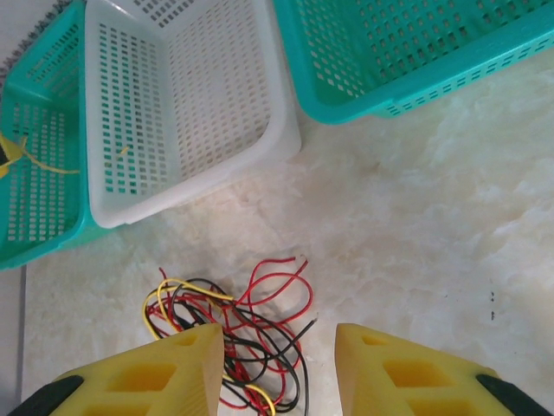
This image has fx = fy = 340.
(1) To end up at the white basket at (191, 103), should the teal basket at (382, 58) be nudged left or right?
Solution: left
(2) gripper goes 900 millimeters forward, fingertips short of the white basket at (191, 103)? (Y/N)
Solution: N
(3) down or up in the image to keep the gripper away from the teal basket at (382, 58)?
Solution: down
